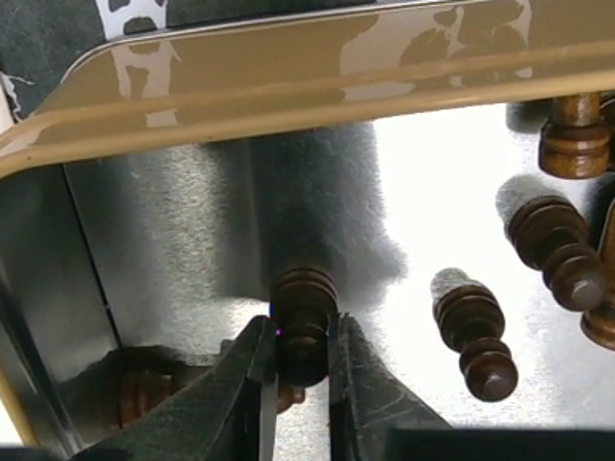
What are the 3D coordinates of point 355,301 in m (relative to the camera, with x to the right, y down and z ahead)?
(0.011, 0.017, 0.163)

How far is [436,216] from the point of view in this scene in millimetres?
153

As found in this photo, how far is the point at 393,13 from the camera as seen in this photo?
13.1 centimetres

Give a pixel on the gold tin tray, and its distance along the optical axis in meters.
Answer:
[460, 29], 0.112 meters

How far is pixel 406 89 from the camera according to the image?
86mm

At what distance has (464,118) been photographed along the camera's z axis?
14.3cm

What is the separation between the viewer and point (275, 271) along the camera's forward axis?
15.9cm

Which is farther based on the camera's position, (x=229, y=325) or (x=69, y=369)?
(x=229, y=325)

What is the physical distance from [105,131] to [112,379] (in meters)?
0.09

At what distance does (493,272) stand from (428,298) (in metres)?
0.02

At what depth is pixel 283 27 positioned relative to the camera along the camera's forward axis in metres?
0.13

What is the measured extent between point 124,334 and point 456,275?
80 mm

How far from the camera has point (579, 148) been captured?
0.410 feet

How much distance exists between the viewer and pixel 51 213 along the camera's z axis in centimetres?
13.5

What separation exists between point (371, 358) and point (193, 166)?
59 millimetres

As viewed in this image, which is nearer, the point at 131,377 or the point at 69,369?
the point at 69,369

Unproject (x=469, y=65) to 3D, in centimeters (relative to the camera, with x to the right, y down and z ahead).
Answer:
(2.2, -2.2, 9.2)

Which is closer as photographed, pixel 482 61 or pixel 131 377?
pixel 482 61
